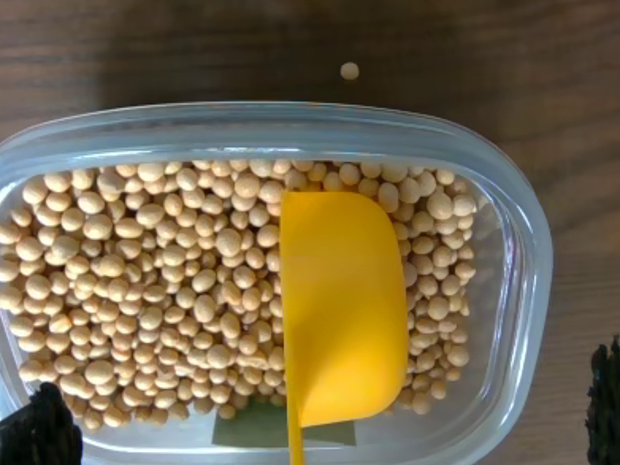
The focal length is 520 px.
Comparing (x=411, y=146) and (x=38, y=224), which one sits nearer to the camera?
(x=411, y=146)

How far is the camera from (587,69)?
183 mm

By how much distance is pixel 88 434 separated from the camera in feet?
0.557

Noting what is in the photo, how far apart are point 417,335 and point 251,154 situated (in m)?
0.085

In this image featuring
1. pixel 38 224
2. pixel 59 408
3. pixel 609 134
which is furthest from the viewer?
pixel 609 134

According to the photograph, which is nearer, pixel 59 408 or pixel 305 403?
pixel 59 408

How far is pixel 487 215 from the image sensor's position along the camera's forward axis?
0.473 ft

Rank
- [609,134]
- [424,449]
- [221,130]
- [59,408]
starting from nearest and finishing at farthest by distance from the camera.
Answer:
[59,408] → [221,130] → [424,449] → [609,134]

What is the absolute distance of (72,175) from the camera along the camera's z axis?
0.134 m

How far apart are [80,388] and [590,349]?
0.216 metres

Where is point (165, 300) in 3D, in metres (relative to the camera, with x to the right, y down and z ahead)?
(-0.044, 0.021, 0.158)

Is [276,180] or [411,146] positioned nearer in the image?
[411,146]

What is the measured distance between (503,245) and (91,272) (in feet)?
0.381

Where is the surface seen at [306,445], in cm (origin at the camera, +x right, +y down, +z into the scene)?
(-0.1, 7.0, 16.9)

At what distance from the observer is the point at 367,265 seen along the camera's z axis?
0.130 m

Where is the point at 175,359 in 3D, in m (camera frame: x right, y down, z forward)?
(-0.043, 0.040, 0.164)

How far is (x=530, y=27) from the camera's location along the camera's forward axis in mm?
177

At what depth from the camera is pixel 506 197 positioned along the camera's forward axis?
12.7 centimetres

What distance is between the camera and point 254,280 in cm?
15.7

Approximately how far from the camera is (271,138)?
0.120 metres

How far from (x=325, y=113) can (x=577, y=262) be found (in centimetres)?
15.0

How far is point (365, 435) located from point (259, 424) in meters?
0.036

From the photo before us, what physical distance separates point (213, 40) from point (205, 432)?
5.28 inches
